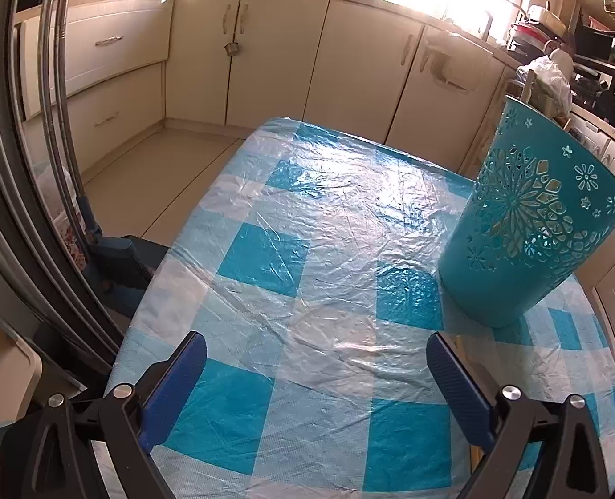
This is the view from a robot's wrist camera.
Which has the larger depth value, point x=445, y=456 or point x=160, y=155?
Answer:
Point x=160, y=155 is further.
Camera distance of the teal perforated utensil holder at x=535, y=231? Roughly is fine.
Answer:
The depth is 12 centimeters.
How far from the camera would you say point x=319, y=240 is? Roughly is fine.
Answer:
22 centimeters or so.
